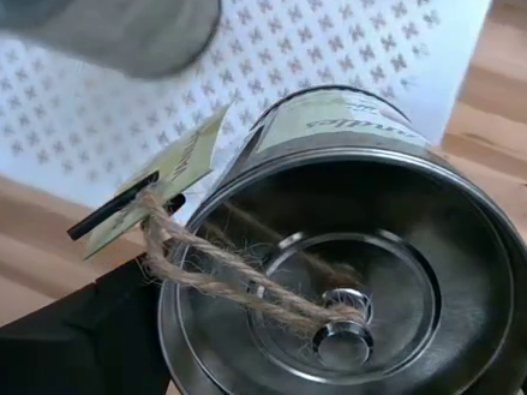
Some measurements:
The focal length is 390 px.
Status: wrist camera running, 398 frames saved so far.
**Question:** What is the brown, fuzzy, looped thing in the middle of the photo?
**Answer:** A piece of twine

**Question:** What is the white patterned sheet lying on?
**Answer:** A wooden surface

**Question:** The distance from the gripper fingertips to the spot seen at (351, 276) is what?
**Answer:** 3.0 cm

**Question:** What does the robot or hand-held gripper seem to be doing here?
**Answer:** Handling a shiny metal container

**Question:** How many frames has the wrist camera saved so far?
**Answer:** 398 frames

